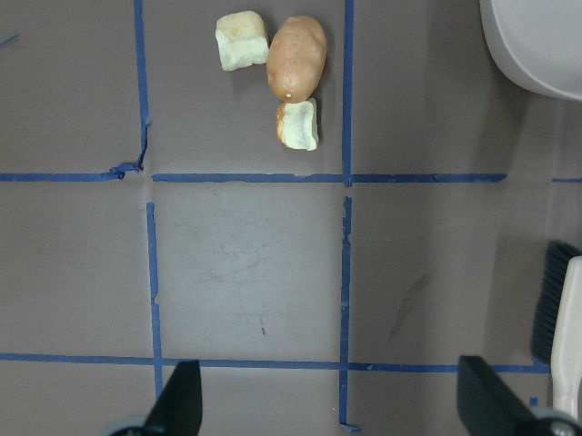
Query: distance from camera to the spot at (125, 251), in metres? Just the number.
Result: 0.527
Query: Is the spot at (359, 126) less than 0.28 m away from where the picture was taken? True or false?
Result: false
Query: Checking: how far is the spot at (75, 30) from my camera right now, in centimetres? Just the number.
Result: 48.8
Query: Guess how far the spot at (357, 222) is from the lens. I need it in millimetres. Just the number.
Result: 508
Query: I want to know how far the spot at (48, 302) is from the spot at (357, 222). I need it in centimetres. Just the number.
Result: 40.8
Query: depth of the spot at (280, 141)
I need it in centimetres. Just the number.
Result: 49.7
